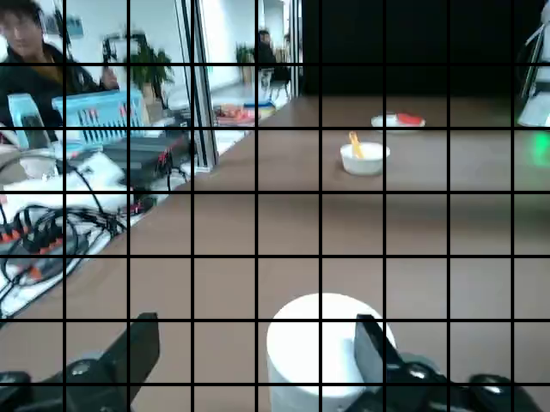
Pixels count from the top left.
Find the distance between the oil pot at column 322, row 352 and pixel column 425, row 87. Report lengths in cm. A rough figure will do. 187 cm
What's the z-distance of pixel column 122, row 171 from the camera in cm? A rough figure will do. 77 cm
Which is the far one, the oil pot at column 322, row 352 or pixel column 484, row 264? pixel column 484, row 264
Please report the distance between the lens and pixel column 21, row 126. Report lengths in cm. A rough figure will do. 94 cm
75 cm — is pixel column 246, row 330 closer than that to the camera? yep
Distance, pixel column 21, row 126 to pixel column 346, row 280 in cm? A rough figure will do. 101 cm
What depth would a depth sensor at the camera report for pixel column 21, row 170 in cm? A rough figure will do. 82 cm
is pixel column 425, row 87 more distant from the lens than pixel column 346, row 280 yep
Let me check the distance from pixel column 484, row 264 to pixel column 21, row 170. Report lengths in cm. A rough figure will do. 101 cm
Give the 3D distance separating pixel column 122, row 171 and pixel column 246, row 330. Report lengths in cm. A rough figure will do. 55 cm
